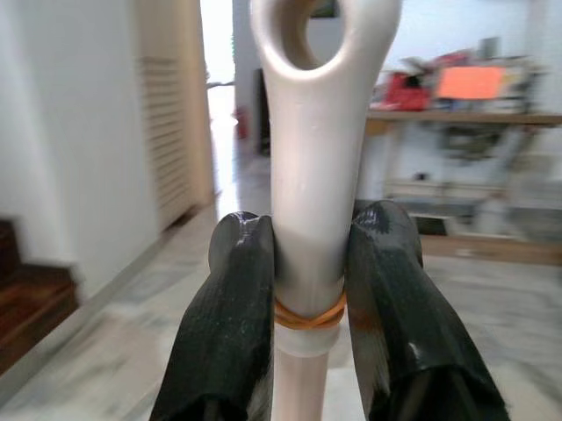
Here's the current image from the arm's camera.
The depth of the surface at (333, 184) is 7.9 cm.
The estimated depth of the surface at (320, 380) from the camera is 11.7 cm.
In this photo, of the surface at (339, 65) and the surface at (309, 291), the more distant one is the surface at (309, 291).
Looking through the camera, the surface at (286, 94) is about 7.1 cm away.
From the lens, the surface at (306, 338) is about 10.1 cm away.
The surface at (251, 226) has a depth from the camera of 8.5 cm.
